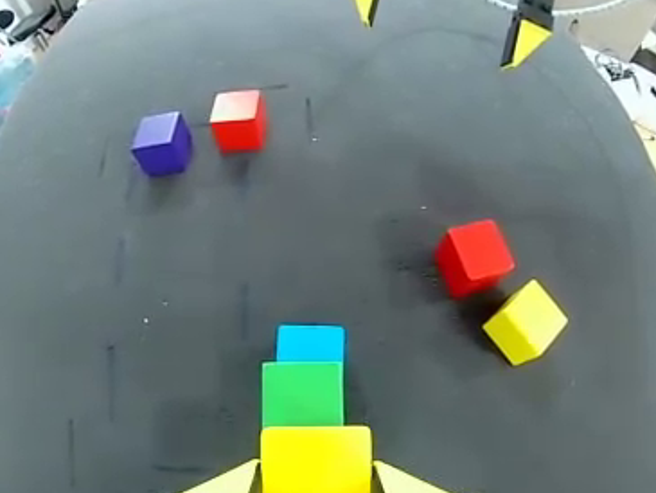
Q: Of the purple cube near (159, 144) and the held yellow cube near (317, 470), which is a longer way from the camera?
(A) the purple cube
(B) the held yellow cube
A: (A) the purple cube
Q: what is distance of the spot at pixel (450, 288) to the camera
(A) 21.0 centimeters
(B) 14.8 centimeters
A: (A) 21.0 centimeters
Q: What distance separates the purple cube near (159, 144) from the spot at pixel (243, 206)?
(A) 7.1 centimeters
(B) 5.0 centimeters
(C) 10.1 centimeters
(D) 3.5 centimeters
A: (A) 7.1 centimeters
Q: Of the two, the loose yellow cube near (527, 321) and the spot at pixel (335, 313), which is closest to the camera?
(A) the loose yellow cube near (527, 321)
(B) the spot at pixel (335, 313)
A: (A) the loose yellow cube near (527, 321)
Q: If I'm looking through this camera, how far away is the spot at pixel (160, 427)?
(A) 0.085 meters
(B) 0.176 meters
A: (B) 0.176 meters
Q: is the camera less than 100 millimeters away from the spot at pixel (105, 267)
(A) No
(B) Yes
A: (A) No
